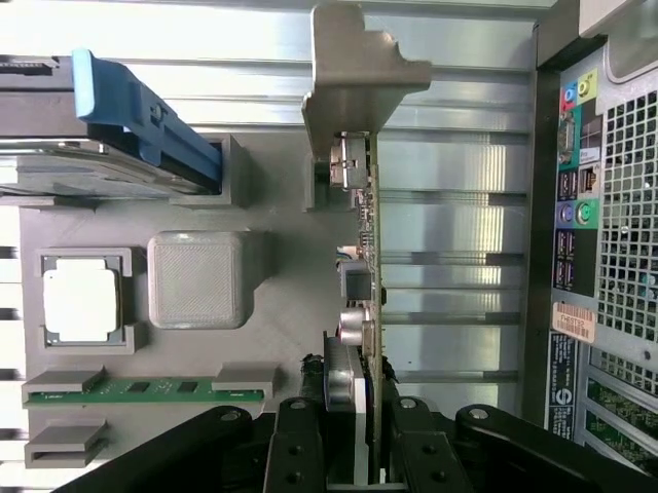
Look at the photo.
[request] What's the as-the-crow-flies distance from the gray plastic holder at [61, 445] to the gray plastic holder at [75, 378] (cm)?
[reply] About 3.9 centimetres, straight-line.
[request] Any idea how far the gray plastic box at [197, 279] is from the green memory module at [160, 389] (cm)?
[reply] Best guess: 16.1 centimetres.
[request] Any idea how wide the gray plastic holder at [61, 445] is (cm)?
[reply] 2.8 centimetres
